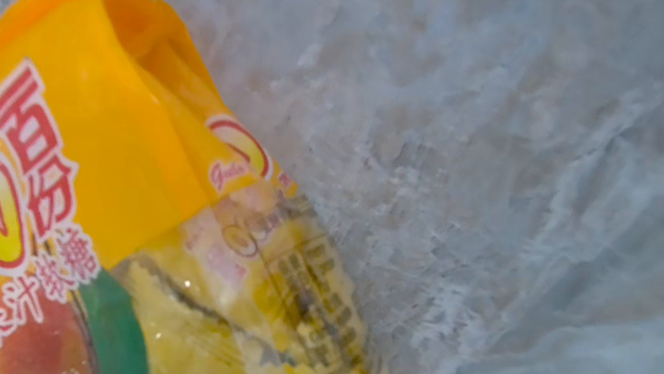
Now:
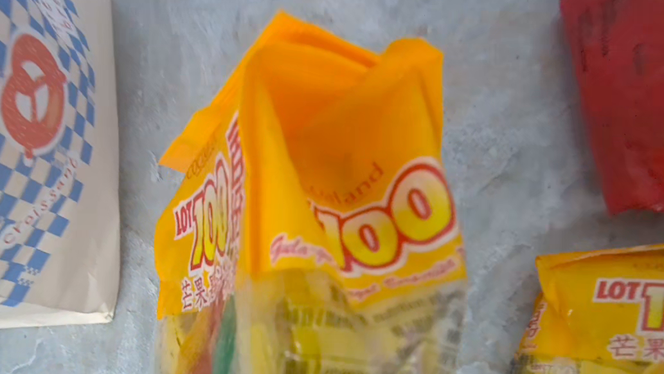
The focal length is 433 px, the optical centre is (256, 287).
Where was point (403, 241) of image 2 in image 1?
moved
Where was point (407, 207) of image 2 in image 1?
moved
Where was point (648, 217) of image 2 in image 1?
out of view
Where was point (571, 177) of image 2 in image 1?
out of view
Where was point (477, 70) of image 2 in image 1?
out of view
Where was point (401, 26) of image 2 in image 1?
out of view
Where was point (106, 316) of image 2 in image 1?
out of view
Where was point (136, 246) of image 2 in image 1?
out of view
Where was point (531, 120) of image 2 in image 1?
out of view
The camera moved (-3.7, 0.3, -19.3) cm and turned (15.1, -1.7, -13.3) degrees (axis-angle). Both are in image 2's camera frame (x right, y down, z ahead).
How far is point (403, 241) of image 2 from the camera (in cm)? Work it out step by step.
Match in image 1: it moved, so can't triangulate
Estimated depth ≈ 9.5 cm
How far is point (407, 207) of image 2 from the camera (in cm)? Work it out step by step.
Match in image 1: it moved, so can't triangulate
Estimated depth ≈ 9.6 cm
